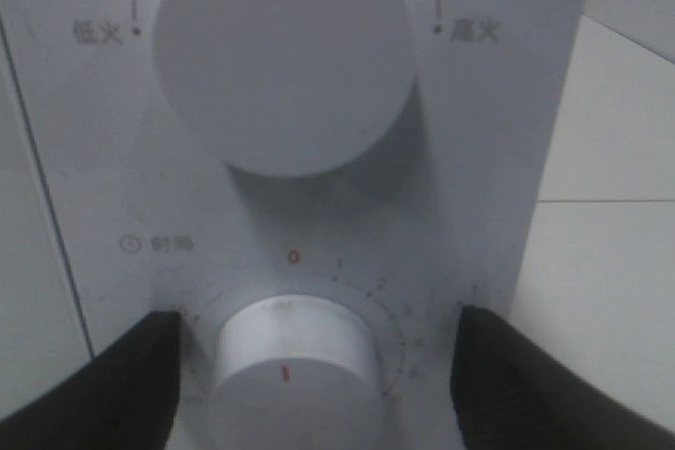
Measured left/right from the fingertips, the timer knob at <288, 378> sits 0.6 cm left.
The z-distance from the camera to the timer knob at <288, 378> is 10.7 cm.
